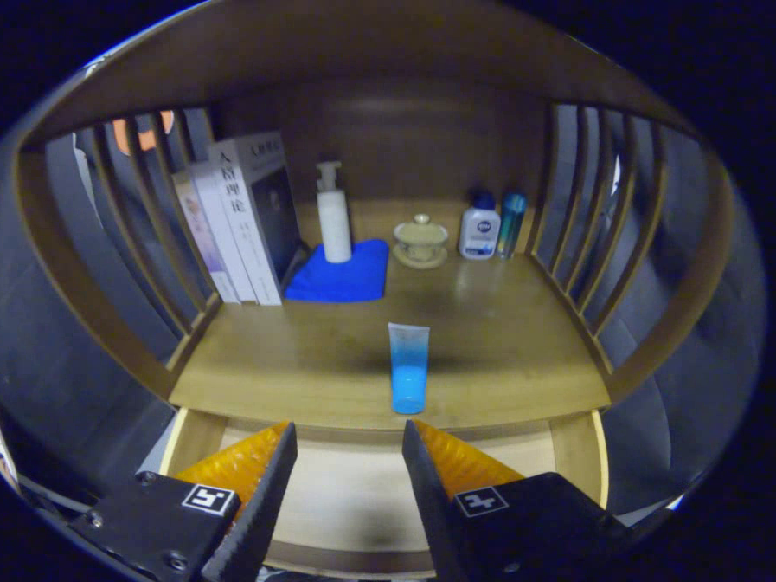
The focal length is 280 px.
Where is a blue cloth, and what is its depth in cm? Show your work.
Location: (347, 282)
Opposite edges: (299, 270), (386, 270)
Size in pixels = 386 − 299 = 87 px
True size ≈ 12.9 cm
Depth = focal length × true size / size in pixels = 280 × 12.9 / 87 = 41.5 cm
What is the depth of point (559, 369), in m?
0.251
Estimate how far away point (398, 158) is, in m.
0.345
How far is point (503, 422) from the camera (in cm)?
21.9
